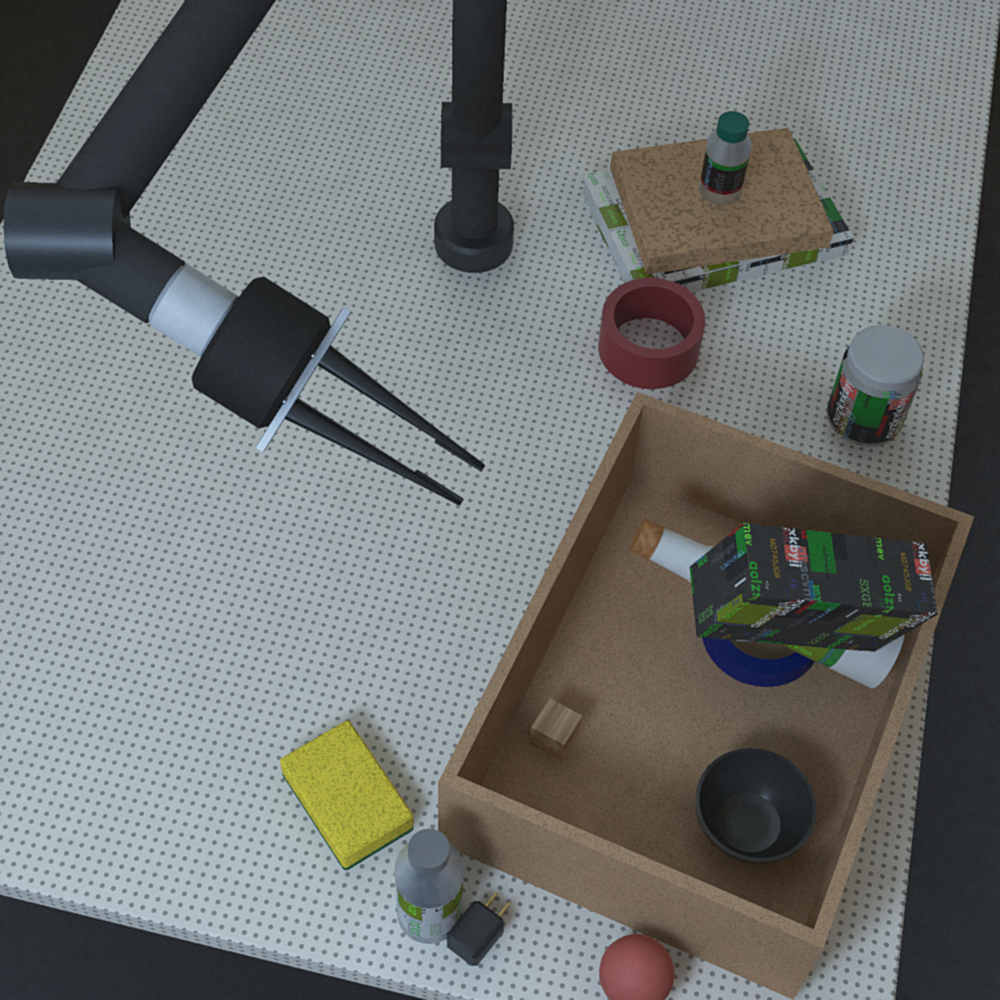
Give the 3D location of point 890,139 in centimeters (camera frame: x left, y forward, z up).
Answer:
(-41.6, 180.0, 38.4)

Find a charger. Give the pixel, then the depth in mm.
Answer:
(476,932), 1283 mm

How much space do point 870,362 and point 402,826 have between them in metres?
0.583

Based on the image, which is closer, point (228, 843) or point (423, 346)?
point (228, 843)

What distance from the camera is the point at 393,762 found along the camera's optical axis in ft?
4.551

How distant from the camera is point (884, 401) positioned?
1.511 meters

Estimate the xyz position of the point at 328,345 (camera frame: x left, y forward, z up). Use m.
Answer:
(0.109, 1.068, 0.098)

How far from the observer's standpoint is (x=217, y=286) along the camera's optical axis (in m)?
1.058

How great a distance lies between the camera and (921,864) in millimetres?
2001

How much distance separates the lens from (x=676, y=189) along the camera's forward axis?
168.0 centimetres

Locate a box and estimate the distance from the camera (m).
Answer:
(707, 228), 1.652 m

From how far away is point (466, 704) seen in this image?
141.8 centimetres

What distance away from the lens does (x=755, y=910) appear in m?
1.203

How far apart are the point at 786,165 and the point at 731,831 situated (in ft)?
2.309

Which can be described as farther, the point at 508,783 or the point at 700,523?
the point at 700,523

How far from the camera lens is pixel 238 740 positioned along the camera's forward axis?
1.394 m

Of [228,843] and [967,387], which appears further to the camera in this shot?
[967,387]

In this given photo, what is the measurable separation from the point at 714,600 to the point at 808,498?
20.4 centimetres

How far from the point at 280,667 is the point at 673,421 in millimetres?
396
